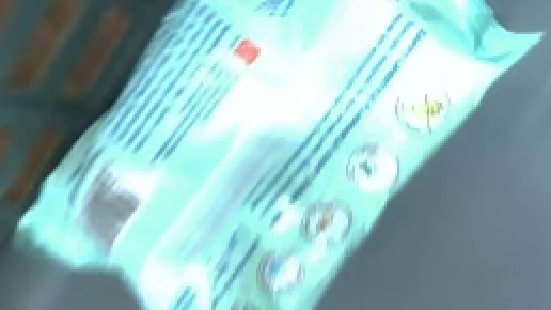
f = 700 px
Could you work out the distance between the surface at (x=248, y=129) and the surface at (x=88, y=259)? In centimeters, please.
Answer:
Estimated: 6.4cm.
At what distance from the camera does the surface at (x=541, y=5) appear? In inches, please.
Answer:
Estimated at 7.7in.
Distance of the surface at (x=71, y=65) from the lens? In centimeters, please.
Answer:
About 17.8cm.
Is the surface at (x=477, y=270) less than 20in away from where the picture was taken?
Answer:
yep
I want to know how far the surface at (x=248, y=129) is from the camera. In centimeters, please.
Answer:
It's about 18.1cm away.
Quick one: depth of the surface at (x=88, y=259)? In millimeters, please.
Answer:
203mm or so.
